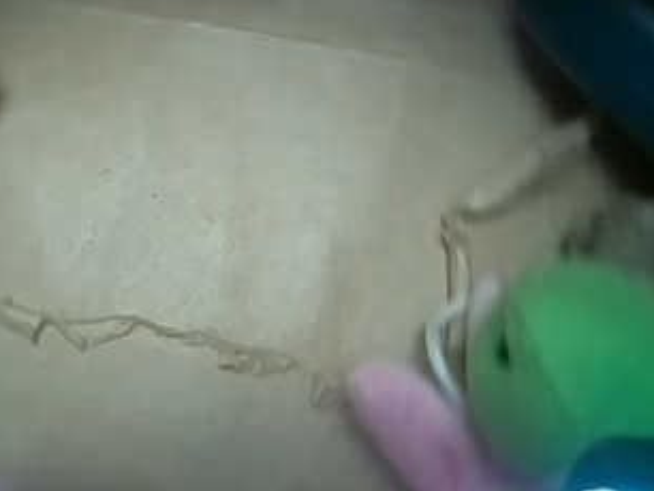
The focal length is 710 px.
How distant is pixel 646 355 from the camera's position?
0.096 m

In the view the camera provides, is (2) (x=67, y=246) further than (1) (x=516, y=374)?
Yes

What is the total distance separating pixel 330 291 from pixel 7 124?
0.070 meters

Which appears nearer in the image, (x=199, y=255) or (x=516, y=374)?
(x=516, y=374)

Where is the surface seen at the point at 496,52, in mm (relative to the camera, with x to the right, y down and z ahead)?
(35, -39, 148)

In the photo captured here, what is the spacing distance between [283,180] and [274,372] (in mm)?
37

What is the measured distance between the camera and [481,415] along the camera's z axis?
0.361 ft

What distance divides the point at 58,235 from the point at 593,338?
9.3 cm

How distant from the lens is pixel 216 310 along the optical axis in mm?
133

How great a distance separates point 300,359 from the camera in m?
0.134

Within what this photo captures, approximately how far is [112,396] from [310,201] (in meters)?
0.053

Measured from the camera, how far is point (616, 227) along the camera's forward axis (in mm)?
130

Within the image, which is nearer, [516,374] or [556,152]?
[516,374]

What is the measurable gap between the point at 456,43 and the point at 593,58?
2.8 centimetres

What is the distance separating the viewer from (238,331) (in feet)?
0.436

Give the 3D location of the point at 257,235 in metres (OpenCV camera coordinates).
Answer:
(-0.013, -0.002, 0.136)

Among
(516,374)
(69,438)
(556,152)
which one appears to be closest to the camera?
(516,374)

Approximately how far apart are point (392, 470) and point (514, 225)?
54mm

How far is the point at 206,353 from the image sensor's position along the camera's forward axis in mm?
131

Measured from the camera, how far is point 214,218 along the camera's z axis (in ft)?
0.442

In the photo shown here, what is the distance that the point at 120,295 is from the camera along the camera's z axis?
130 millimetres

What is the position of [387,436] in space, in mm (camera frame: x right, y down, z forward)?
(10, 32, 120)

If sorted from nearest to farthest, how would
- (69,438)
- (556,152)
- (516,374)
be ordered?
1. (516,374)
2. (69,438)
3. (556,152)
